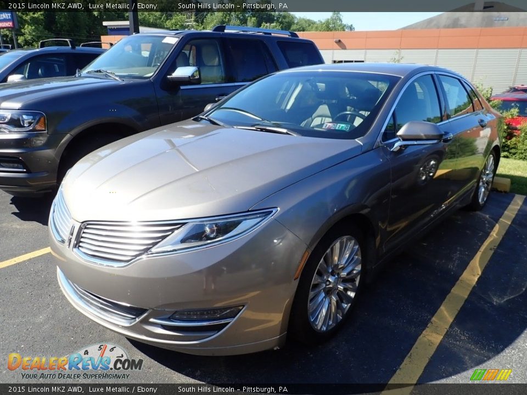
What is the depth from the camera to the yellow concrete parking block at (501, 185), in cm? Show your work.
Edge pixels: (492, 184), (511, 184)
True size across the line of sight: about 27.1 cm
Size in the image = 511 - 492 = 19 px
Focal length: about 410 px
Depth = focal length * true size / size in the image = 410 * 27.1 / 19 = 584.8 cm
